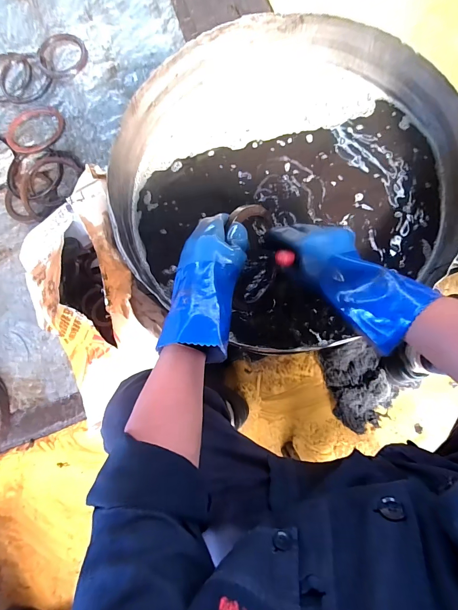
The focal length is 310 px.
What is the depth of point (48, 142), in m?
0.892
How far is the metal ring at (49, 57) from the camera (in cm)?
94.2
